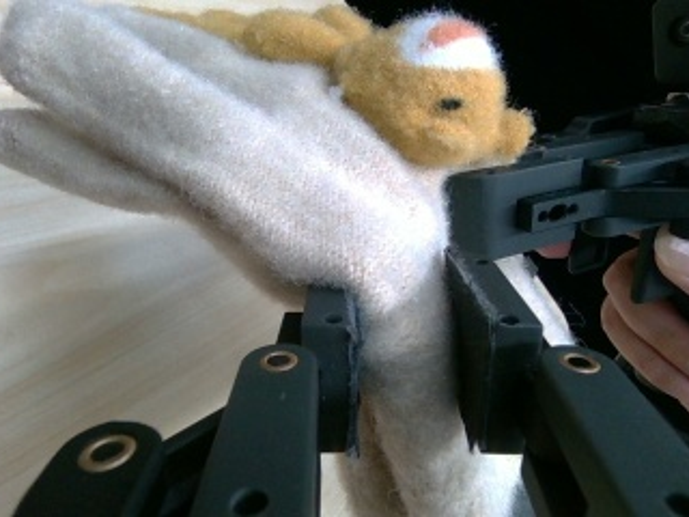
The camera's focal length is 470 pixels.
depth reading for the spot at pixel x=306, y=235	0.086 m
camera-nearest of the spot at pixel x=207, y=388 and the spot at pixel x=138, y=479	The spot at pixel x=138, y=479
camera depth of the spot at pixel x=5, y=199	0.207 m
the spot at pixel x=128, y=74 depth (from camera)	0.086 m
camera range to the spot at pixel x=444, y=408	0.090 m
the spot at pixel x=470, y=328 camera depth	0.083 m
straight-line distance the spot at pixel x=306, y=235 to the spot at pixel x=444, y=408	0.042 m
